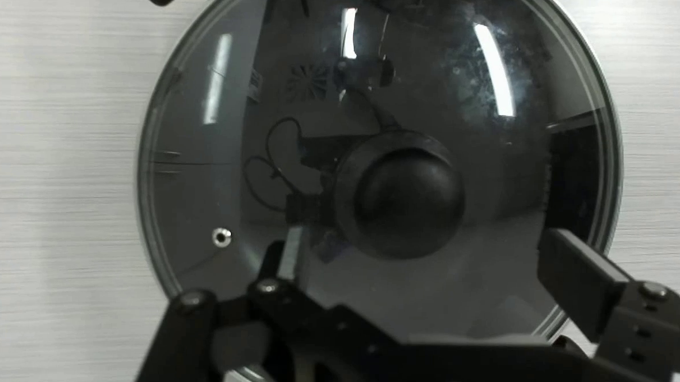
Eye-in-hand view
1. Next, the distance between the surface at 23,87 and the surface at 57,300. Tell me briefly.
Between the surface at 23,87 and the surface at 57,300, the distance is 15.9 centimetres.
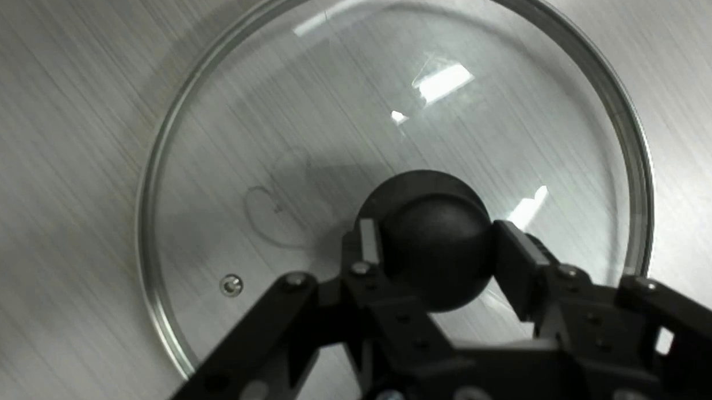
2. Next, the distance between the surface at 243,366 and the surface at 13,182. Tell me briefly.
Between the surface at 243,366 and the surface at 13,182, the distance is 19.7 centimetres.
